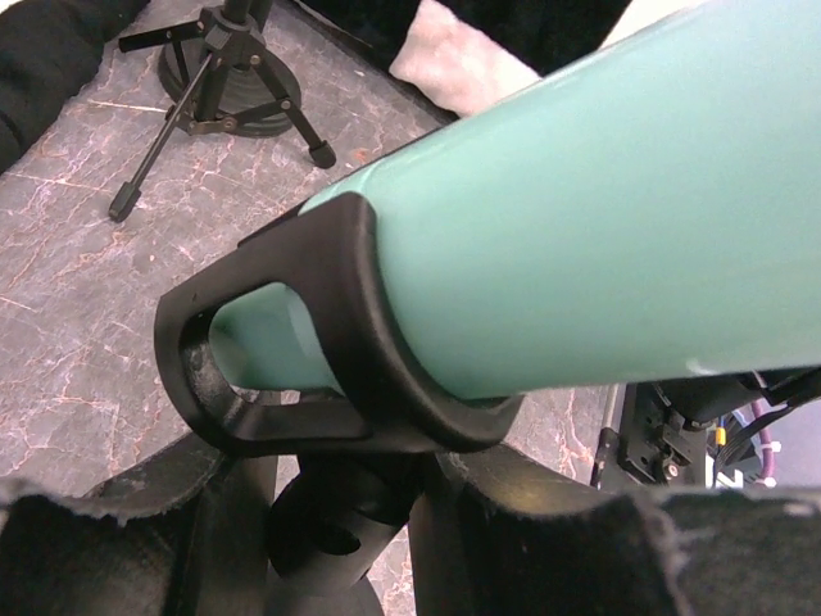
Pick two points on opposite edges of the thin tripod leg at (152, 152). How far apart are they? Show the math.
Real size ≈ 10.9 cm
Edge pixels: (113, 220), (210, 54)
Size in the image = √((210 − 113)² + (220 − 54)²) = 192 px
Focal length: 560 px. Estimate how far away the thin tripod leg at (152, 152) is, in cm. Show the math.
Depth = focal length × real size ÷ size in the image = 560 × 10.9 ÷ 192 = 31.8 cm
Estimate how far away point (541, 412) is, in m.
0.377
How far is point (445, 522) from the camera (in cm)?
8.0
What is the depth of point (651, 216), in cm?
4.7
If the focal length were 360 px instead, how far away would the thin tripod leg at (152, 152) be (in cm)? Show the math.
Depth = focal length × real size ÷ size in the image = 360 × 10.9 ÷ 192 = 20.4 cm
